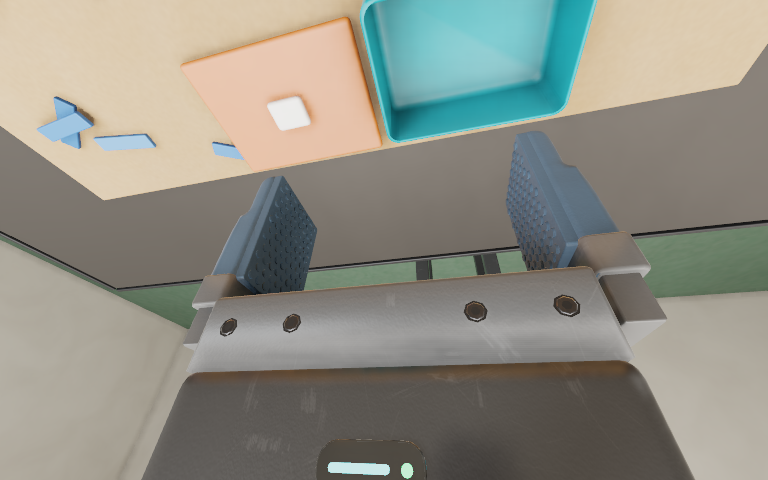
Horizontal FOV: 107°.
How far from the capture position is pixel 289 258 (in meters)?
0.120

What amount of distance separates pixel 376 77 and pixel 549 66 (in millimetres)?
146

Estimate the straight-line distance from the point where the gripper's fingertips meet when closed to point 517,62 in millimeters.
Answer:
200

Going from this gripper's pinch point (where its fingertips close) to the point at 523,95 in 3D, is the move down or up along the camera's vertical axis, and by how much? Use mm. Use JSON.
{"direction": "up", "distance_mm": 101}

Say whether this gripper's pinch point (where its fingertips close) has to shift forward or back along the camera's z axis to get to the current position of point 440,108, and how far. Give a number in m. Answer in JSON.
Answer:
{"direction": "forward", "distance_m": 0.131}

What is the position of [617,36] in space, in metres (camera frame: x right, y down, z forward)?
(0.186, -0.162, 0.227)

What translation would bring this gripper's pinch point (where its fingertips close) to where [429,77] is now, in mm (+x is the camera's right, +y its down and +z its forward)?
(34, -121, 123)

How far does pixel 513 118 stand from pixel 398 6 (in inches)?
4.79

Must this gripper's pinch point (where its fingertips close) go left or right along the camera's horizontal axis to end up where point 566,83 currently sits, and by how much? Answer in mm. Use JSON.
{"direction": "right", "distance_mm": 127}

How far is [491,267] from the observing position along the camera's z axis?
0.551 meters

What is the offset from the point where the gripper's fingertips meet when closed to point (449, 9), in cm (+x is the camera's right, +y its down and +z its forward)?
(4.2, -15.0, 8.4)

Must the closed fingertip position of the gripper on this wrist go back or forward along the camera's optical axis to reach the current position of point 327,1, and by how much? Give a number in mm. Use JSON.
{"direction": "forward", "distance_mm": 85}

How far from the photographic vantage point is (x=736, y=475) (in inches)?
59.57

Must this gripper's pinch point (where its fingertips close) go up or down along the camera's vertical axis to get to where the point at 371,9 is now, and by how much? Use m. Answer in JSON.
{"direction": "up", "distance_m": 0.148}

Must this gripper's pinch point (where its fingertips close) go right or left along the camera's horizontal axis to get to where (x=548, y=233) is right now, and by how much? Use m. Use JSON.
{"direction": "right", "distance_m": 0.042}

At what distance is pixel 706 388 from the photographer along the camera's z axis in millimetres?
1748

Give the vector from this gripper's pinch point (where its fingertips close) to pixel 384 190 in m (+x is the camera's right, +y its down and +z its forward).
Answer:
(-0.006, -0.043, 0.247)

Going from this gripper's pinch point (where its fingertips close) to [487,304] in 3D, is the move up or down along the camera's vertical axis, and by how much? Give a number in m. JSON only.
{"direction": "down", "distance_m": 0.037}

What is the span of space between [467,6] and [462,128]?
8.5 cm

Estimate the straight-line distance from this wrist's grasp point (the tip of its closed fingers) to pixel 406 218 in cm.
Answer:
29.1
